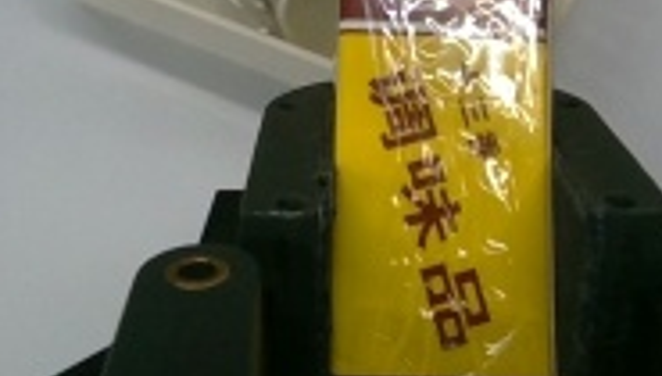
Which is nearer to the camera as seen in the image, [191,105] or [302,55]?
[302,55]

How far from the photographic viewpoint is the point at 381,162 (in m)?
0.09

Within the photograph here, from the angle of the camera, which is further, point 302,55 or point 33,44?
point 33,44

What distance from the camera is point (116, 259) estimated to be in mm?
300

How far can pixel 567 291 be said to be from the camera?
0.08 meters

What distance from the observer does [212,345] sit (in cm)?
6.4

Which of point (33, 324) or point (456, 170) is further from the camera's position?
point (33, 324)

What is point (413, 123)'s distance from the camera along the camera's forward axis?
0.294ft

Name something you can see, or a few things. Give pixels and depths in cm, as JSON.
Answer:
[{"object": "box", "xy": [445, 205], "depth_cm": 8.8}]

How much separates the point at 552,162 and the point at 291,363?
0.04 metres

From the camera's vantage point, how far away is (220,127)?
1.032 feet

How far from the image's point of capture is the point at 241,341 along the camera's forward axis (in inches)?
2.51

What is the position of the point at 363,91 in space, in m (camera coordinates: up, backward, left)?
(0.011, -0.090, -0.004)

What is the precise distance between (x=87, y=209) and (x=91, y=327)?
0.05 m

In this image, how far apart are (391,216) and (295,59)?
18.8 cm

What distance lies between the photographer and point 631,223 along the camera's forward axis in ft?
0.24

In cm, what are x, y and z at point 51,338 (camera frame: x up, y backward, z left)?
(-5.3, -29.2, 10.1)

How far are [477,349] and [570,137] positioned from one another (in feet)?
0.09
